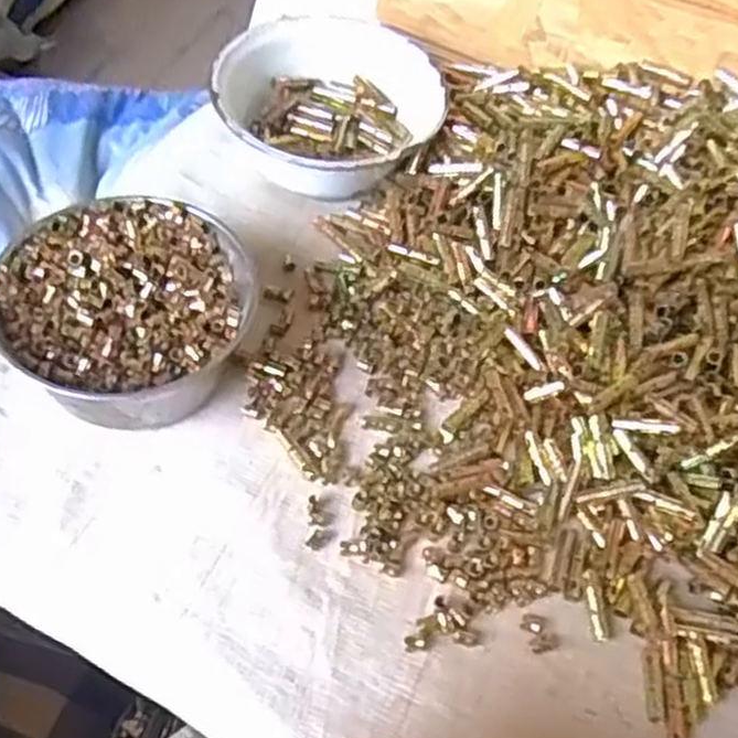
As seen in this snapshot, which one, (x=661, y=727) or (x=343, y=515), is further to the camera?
(x=343, y=515)

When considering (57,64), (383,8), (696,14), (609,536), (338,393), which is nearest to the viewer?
(609,536)

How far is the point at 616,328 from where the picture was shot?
22.75 inches

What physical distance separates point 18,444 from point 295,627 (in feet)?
0.690

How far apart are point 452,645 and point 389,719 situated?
0.053 m

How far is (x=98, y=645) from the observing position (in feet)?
1.464

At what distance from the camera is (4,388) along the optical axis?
541mm

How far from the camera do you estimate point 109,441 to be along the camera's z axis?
0.528m

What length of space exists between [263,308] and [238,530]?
0.171 metres

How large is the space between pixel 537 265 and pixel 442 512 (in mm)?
213

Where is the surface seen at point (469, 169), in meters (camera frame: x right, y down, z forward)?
(0.075, -0.149, 0.645)

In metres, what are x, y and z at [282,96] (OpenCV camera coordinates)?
(-0.071, -0.224, 0.705)

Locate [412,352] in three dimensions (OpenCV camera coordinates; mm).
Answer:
(29, -11, 587)

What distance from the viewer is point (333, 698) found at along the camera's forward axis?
44.6 centimetres

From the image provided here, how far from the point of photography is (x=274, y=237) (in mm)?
643

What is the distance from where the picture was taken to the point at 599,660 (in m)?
0.471

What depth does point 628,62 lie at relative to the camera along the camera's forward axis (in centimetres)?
68.4

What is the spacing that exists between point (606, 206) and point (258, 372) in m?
0.281

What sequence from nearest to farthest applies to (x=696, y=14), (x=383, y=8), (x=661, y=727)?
1. (x=661, y=727)
2. (x=696, y=14)
3. (x=383, y=8)

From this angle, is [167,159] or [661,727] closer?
[661,727]

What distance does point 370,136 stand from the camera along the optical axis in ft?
2.287

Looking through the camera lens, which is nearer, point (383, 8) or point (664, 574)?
point (664, 574)

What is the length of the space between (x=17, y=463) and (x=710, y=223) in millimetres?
494
